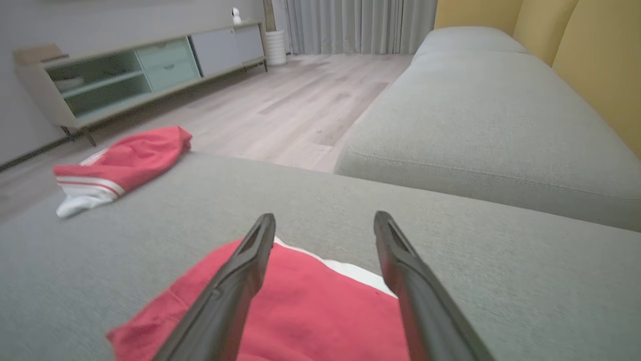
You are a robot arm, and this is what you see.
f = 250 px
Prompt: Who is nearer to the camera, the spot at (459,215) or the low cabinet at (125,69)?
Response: The spot at (459,215)

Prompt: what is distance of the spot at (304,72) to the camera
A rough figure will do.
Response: 9ft

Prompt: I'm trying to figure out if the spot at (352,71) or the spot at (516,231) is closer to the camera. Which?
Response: The spot at (516,231)

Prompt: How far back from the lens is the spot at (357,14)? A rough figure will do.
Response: 10ft

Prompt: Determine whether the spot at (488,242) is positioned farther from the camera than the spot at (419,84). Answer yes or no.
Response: No

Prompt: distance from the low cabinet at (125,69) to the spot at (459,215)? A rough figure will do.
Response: 8ft

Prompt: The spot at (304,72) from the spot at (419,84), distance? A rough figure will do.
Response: 7ft

